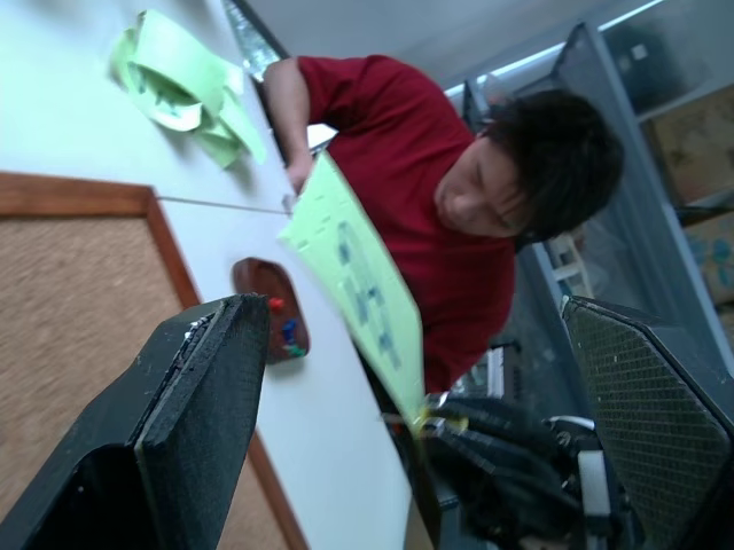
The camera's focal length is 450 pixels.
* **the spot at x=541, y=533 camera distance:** 17 cm
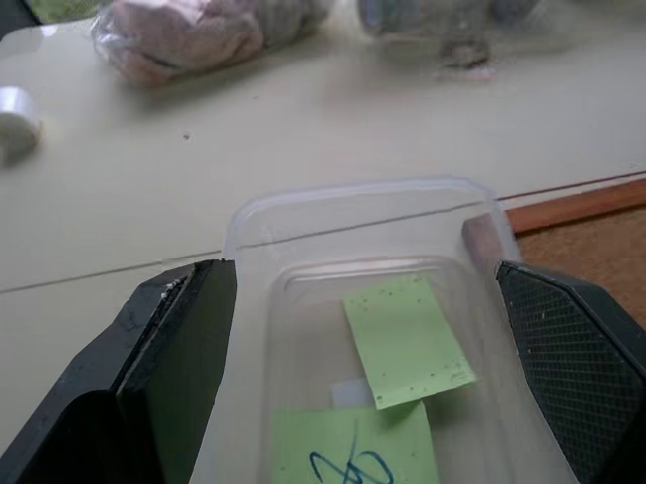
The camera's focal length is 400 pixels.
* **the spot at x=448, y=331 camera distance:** 20 cm
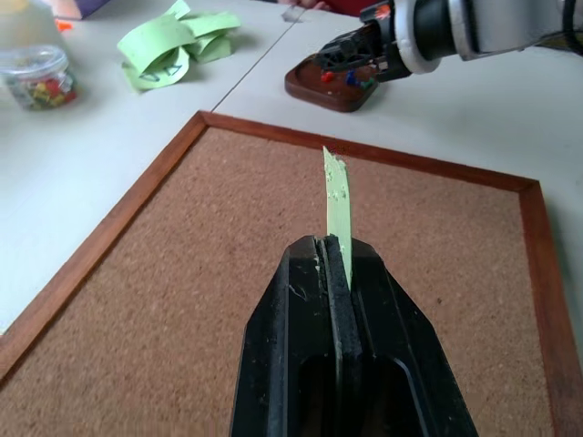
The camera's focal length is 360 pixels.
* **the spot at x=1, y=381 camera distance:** 18 cm
